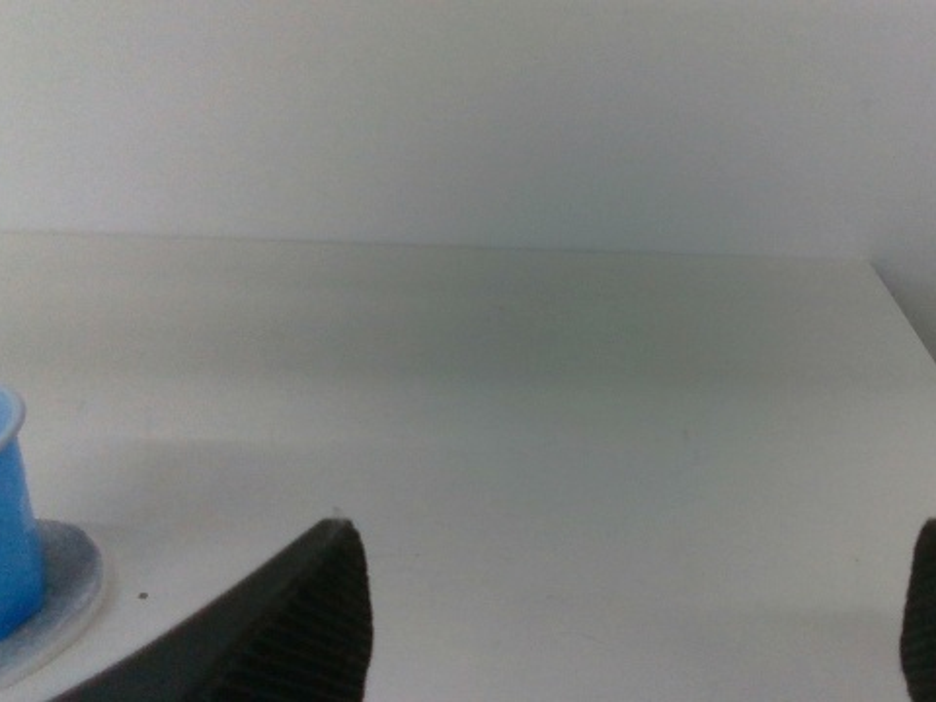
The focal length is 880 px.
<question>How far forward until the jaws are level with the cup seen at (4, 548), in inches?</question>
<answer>6.3 inches</answer>
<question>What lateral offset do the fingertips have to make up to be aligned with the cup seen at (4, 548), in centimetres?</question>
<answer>20.8 centimetres left</answer>
